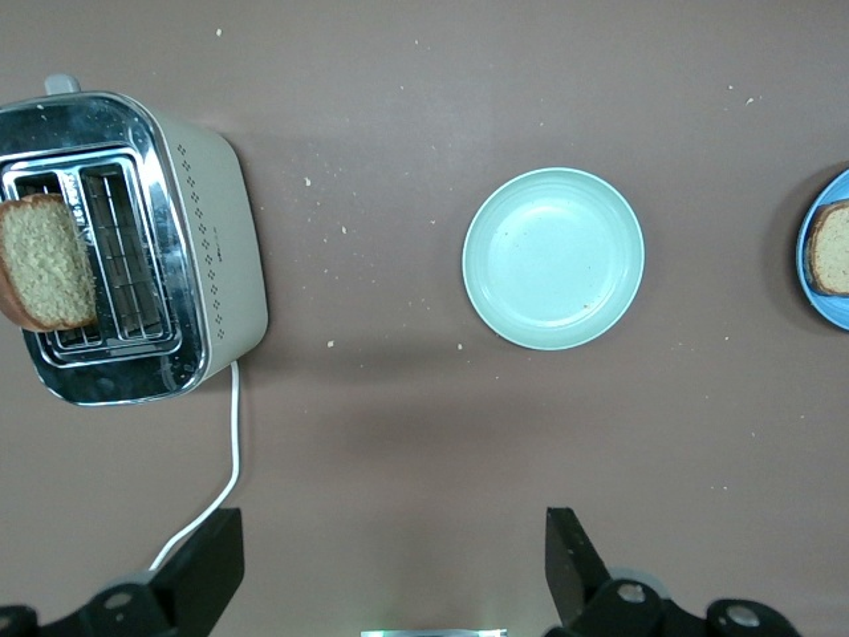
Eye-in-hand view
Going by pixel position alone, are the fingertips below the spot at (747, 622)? no
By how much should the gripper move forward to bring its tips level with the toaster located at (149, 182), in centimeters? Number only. 24.2
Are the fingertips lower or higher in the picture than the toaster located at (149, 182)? lower
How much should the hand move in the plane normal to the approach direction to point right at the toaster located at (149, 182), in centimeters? left 20.5 and up 15.1
